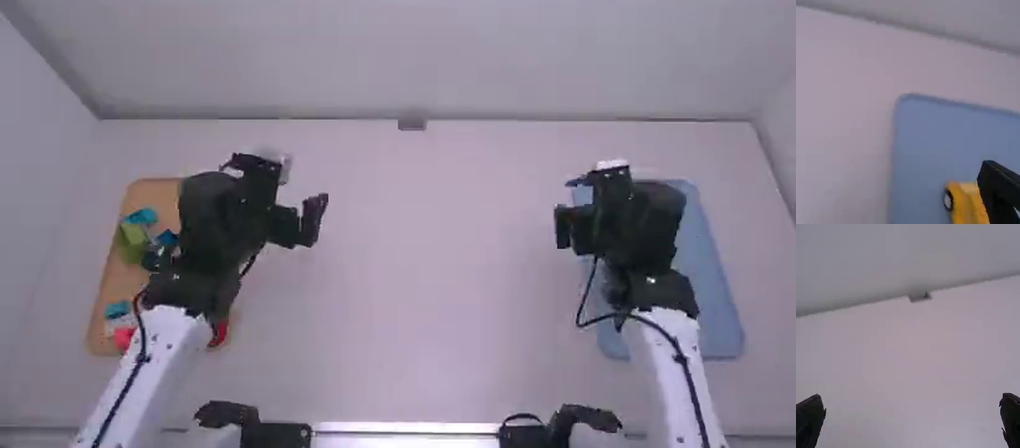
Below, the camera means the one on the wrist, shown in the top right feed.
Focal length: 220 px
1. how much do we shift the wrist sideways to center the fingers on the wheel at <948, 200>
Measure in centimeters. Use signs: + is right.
9.9
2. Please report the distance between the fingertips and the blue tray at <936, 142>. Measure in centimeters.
27.8
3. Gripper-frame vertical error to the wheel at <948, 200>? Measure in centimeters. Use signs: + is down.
18.7
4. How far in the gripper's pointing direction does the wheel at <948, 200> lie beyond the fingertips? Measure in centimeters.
13.3
